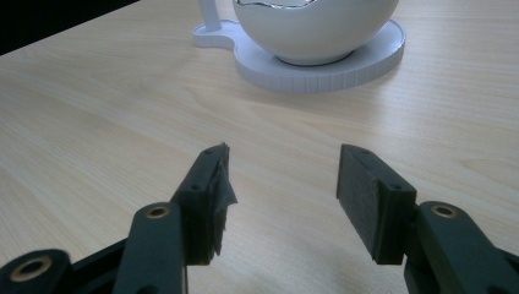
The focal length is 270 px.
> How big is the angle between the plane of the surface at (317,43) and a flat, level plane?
65 degrees
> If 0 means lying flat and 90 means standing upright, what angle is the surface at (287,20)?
79 degrees
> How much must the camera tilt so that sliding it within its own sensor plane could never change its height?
48 degrees
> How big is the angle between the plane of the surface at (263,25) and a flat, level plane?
77 degrees
